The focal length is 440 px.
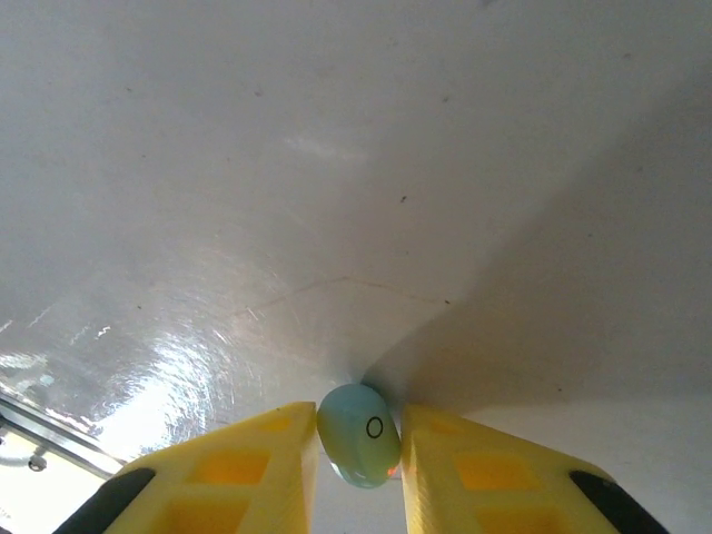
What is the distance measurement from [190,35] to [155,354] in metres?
0.09

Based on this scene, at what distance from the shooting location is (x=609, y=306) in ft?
0.20

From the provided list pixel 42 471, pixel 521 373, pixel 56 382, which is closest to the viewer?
pixel 521 373

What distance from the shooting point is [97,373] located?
5.99 inches

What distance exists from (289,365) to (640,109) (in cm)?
8.2

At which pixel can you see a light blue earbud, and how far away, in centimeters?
(356,438), 8.4 centimeters

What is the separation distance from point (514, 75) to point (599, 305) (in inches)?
1.35

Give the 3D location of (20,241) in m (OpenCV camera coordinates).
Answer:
(-0.089, -0.007, 0.116)

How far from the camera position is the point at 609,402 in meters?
0.07

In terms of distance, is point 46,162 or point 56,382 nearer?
point 46,162

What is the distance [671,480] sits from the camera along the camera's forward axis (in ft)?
0.25

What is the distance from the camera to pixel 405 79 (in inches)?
2.11

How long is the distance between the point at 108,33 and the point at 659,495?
0.402ft

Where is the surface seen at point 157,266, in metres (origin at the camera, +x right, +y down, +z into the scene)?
(-0.044, 0.000, 0.098)

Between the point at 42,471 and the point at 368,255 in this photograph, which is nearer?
the point at 368,255

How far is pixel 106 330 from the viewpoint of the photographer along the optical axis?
5.05 inches

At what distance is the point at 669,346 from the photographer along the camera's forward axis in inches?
2.41

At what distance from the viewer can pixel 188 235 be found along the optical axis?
0.09 meters

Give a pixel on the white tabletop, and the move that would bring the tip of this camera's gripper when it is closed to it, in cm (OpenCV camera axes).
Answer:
(334,167), offset (-0.4, -4.8, -2.9)

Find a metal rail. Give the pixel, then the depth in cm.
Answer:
(45, 439), 24.8 cm
